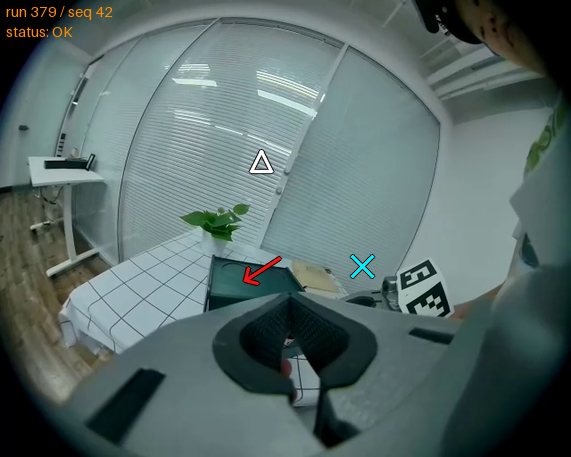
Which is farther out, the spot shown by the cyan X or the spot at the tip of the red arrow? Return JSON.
{"result": "spot shown by the cyan X"}
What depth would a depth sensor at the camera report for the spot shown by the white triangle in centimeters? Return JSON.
{"result_cm": 65.1}
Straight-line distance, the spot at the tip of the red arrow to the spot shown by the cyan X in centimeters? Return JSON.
{"result_cm": 83.4}
